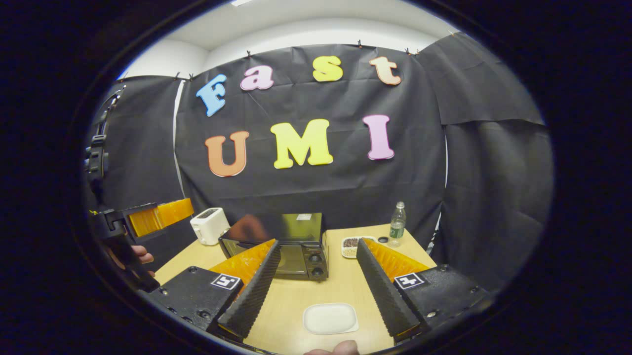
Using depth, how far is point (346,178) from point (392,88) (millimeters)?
About 751 mm apart.
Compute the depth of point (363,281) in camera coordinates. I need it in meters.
Its depth is about 0.412 m.
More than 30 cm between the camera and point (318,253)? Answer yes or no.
yes
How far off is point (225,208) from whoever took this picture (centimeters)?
90.1 cm from the camera.
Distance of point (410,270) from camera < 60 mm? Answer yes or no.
no
